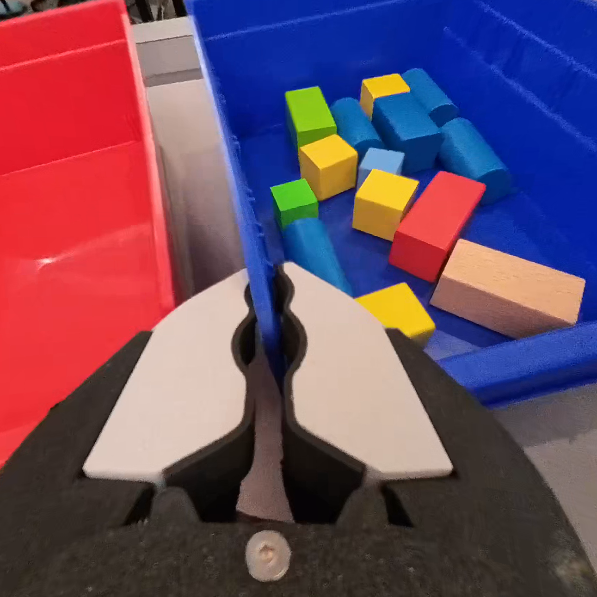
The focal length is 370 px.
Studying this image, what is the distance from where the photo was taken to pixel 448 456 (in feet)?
0.222

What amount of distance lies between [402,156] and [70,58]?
25.7 centimetres

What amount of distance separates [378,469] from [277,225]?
21.3 cm

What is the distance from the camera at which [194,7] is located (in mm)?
250

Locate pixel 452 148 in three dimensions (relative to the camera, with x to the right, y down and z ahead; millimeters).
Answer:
(103, -103, 263)

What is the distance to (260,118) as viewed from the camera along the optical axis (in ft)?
1.039

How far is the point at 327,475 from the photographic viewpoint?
69mm

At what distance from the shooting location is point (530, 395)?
16.1 cm

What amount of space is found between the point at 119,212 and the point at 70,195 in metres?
0.054

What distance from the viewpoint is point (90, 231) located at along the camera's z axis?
0.886 ft

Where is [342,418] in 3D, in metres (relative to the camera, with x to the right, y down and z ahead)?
(0.008, 0.023, 0.073)

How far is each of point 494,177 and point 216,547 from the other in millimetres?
262

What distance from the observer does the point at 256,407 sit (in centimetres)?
19.5

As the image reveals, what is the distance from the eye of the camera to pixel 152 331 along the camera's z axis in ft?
0.301

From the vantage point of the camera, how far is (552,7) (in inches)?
8.73

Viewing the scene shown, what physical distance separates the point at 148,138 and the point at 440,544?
0.172m

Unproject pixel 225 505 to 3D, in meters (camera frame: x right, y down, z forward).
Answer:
(-0.034, 0.094, 0.168)

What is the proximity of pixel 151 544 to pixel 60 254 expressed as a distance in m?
0.268
